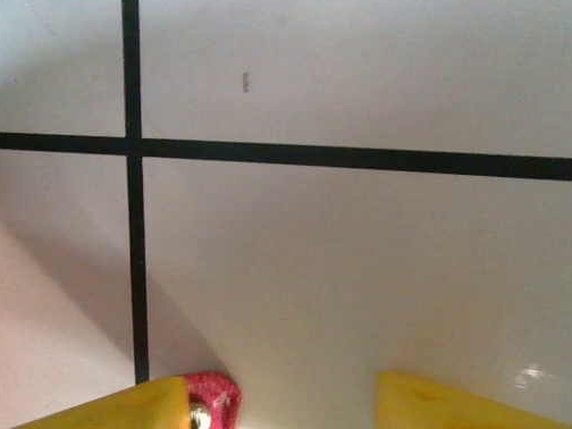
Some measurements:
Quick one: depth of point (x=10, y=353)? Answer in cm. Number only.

11.2

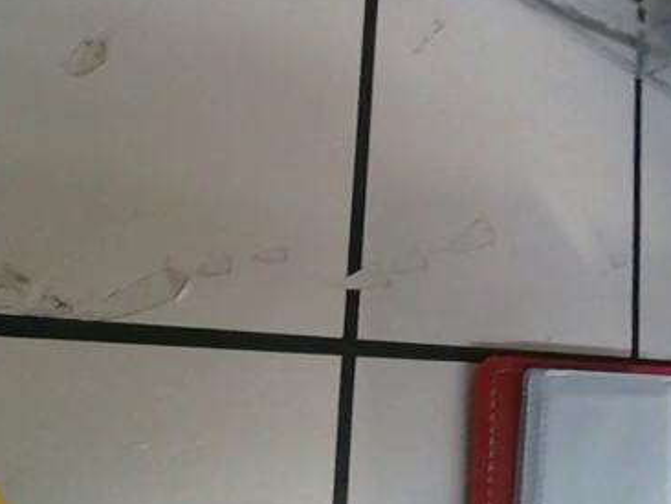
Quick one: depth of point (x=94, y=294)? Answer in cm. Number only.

13.5

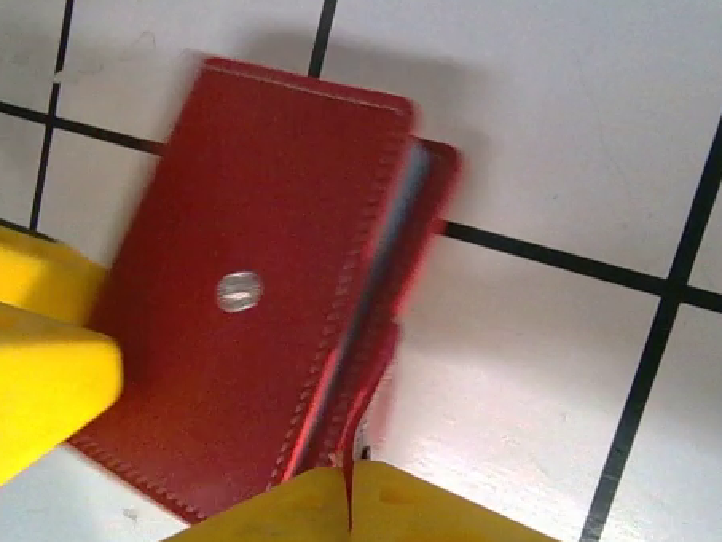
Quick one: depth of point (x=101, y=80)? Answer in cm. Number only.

20.2

